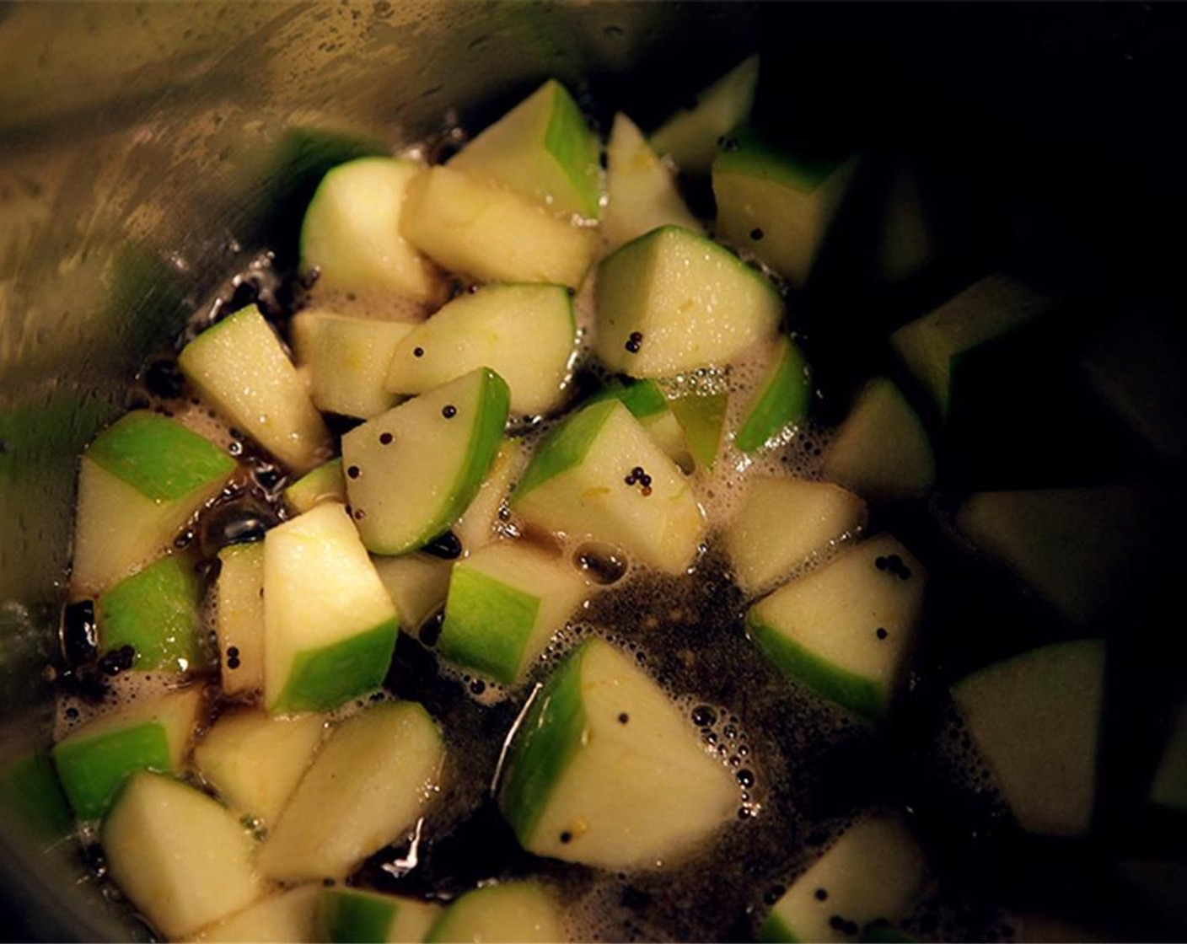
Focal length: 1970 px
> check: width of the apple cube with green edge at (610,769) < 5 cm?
yes
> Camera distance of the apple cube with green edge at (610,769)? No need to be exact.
21 cm
